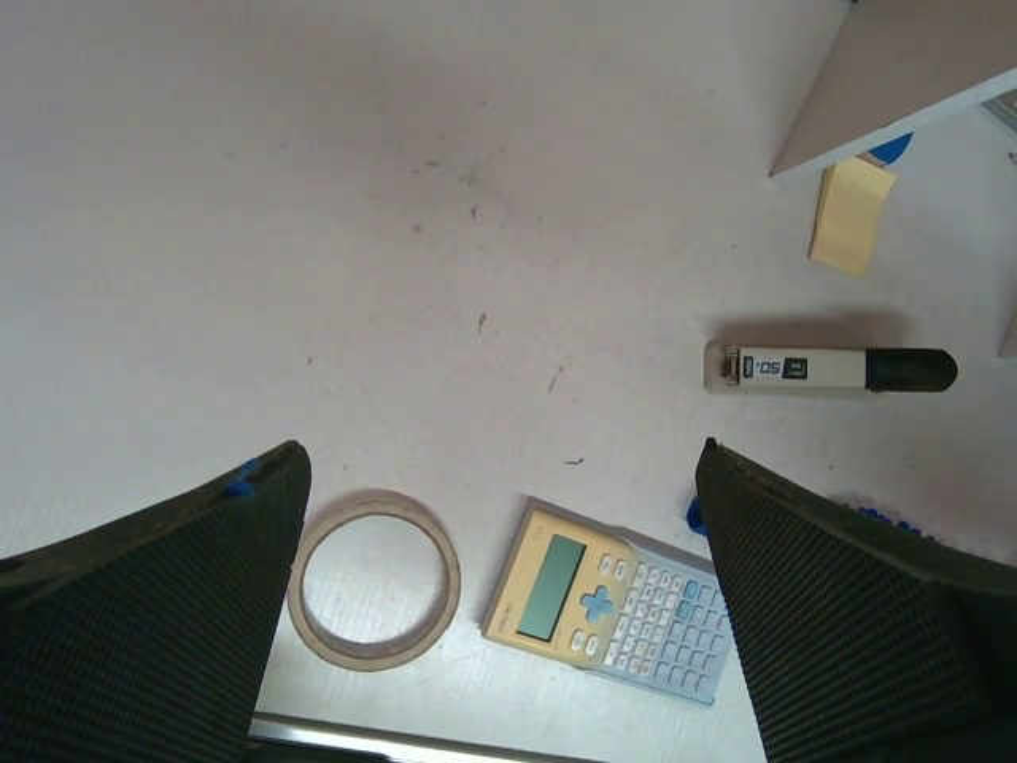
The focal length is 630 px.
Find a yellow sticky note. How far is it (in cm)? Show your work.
Pixel: (855, 186)
Edge pixels: (831, 266), (864, 161)
Size in the image = sqrt((864 - 831)^2 + (266 - 161)^2) = 110 px
Actual size: about 7.4 cm
Depth = focal length * actual size / size in the image = 630 * 7.4 / 110 = 42.4 cm
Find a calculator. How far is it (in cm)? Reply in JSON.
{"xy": [609, 604], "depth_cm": 36.6}
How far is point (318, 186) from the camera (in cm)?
33.3
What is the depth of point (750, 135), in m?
0.413
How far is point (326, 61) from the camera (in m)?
0.334
